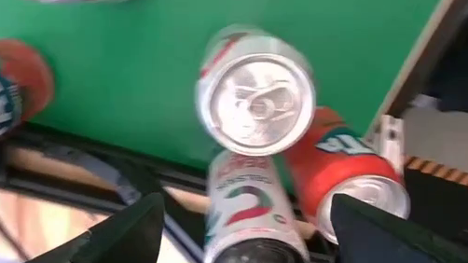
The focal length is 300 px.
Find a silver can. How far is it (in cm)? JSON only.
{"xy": [254, 89], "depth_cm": 15.1}
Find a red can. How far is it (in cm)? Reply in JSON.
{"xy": [345, 169], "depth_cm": 18.0}
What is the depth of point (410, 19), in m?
0.253
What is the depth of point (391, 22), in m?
0.254
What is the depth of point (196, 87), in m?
0.273
